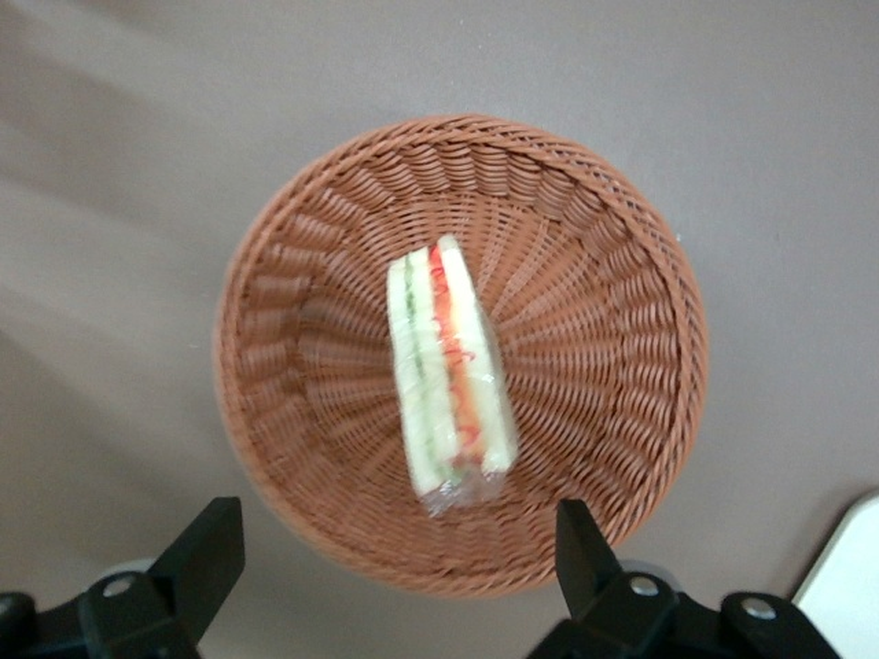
Locate the basket and estimate the distance from the camera (centimetres).
275,275, 33.5 cm
What's the along-axis gap between the gripper tips and the sandwich? Report lengths in centimetres.
11.2 cm
